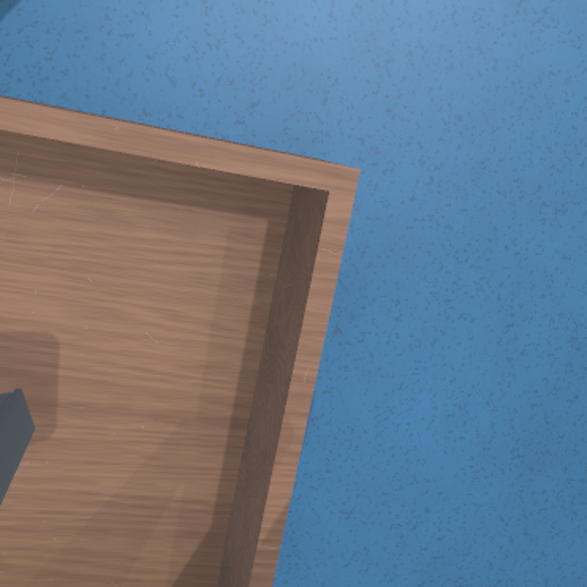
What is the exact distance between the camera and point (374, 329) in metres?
0.220

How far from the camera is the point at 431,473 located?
0.239 meters

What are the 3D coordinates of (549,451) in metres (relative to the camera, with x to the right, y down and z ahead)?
(0.095, 0.059, 0.248)

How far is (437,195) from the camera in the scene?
0.213 metres

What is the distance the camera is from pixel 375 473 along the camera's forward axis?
0.768 feet

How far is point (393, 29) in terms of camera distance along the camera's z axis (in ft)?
0.647

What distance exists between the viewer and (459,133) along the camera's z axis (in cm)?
21.0

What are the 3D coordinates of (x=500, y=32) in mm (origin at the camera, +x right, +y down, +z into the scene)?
(64, -80, 204)

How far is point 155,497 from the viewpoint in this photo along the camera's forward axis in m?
0.215

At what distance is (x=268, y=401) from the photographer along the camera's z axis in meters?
0.194

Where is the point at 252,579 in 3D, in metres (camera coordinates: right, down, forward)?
(-0.011, 0.079, 0.186)

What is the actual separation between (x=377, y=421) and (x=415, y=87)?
10.9 cm

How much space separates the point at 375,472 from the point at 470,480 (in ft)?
0.123

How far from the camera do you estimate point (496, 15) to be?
0.203 metres
